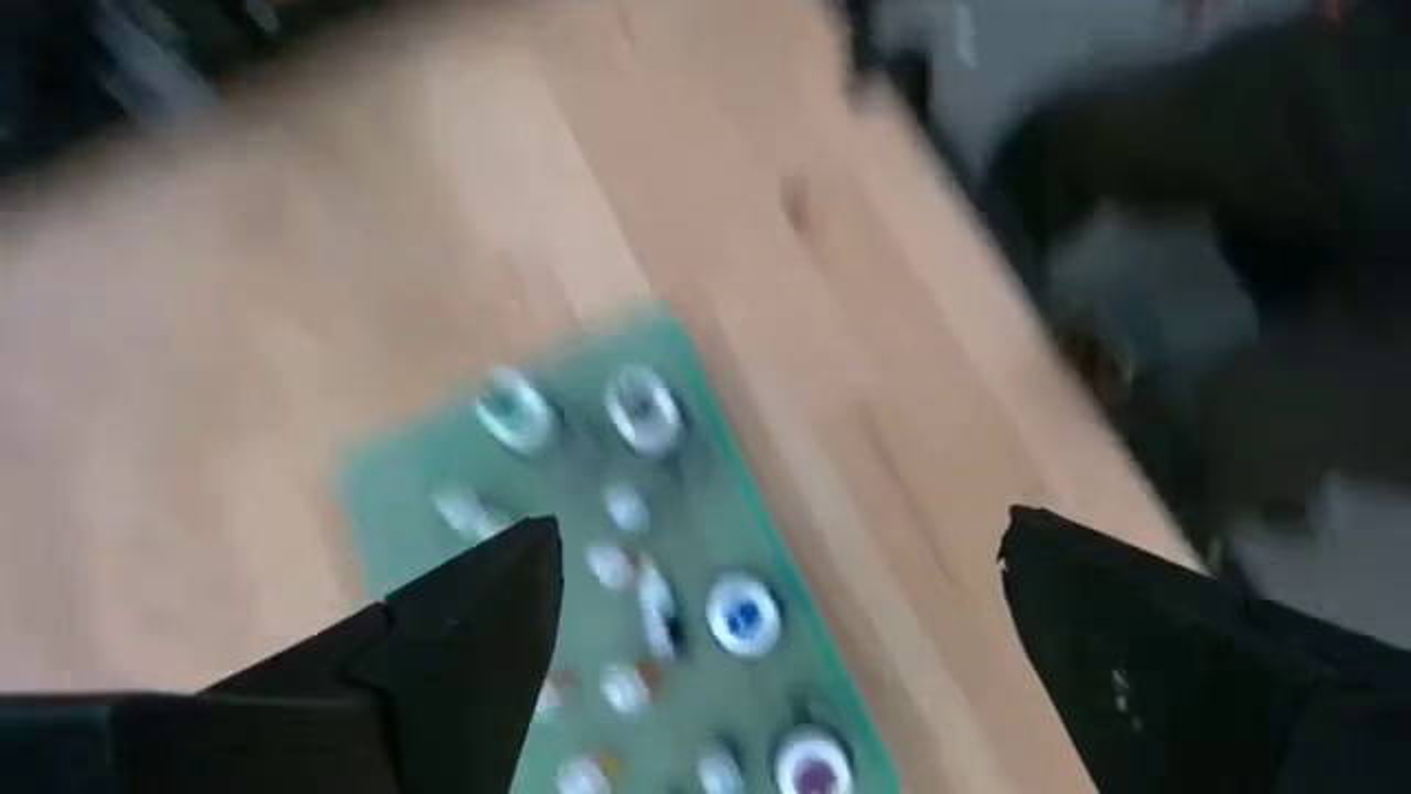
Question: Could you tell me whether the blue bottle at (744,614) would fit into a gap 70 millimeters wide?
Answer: Yes

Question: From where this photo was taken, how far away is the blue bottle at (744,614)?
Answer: 14.6 inches

